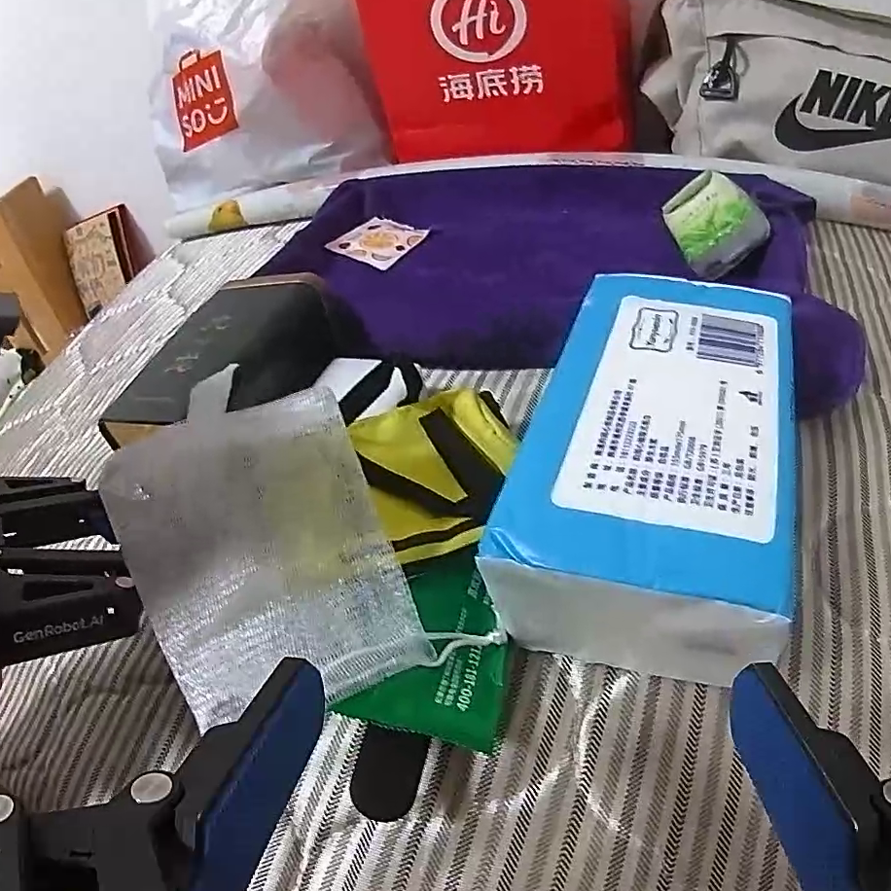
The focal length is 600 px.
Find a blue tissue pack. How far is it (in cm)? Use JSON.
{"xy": [642, 527], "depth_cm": 16.2}
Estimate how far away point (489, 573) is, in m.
0.169
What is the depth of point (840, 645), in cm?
19.2
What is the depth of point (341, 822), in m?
0.175
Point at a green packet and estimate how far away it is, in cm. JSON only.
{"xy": [453, 703], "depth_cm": 17.7}
